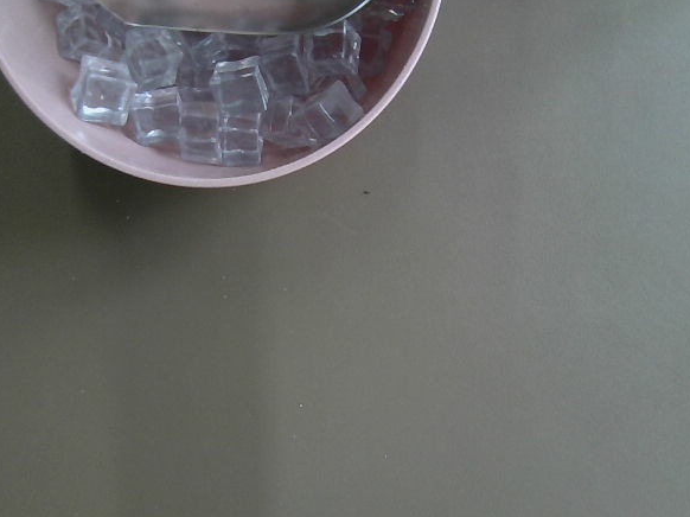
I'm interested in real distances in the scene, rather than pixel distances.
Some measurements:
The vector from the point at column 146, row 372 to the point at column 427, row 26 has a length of 25 centimeters.
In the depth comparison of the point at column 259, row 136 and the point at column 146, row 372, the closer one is the point at column 259, row 136.
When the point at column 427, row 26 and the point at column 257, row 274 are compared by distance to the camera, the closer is the point at column 427, row 26.
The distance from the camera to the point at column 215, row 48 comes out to 26 centimeters.
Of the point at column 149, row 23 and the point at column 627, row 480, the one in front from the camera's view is the point at column 149, row 23.
